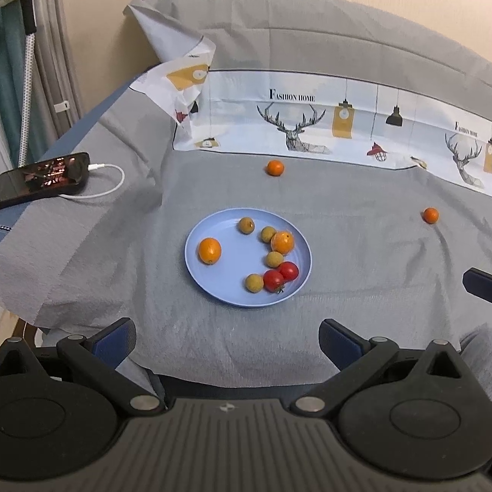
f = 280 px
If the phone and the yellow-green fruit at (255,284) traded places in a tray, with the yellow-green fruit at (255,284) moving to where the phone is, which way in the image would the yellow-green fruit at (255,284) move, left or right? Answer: Left
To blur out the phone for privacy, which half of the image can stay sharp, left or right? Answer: Right
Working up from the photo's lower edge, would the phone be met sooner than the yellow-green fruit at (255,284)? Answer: No
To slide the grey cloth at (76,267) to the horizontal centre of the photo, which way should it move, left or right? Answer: Right
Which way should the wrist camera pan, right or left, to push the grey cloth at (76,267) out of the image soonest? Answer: Right
